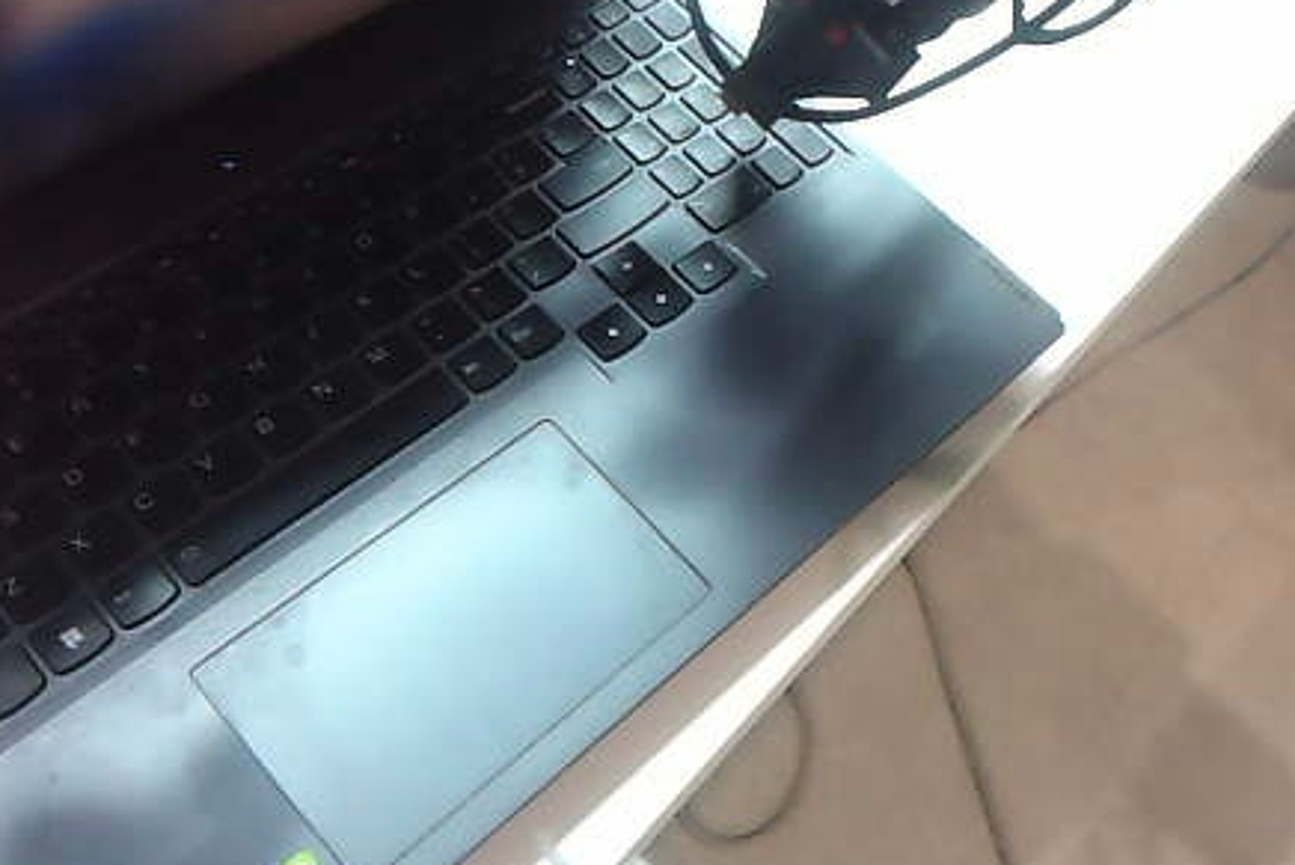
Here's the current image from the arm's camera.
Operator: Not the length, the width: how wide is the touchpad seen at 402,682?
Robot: about 0.074 metres
